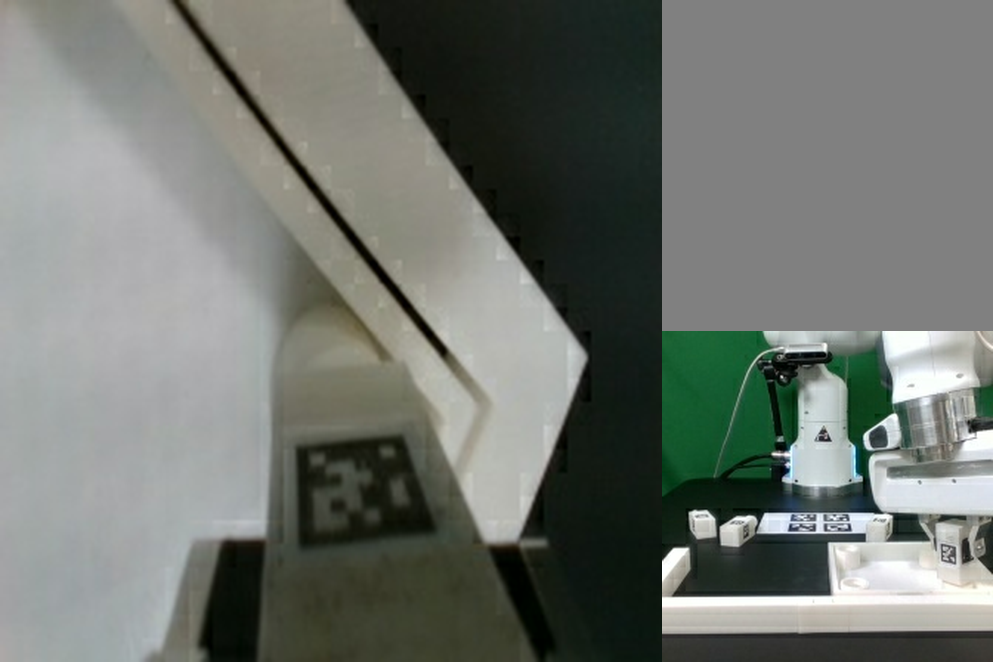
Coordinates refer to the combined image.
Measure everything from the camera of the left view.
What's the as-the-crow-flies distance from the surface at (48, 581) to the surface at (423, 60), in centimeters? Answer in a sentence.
As the crow flies, the surface at (48, 581) to the surface at (423, 60) is 13.3 cm.

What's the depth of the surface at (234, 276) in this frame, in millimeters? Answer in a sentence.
The surface at (234, 276) appears at a camera distance of 127 mm.

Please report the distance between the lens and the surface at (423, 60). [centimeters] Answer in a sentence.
The depth of the surface at (423, 60) is 13.1 cm.

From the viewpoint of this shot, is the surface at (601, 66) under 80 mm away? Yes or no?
no

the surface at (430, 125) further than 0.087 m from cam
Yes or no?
yes

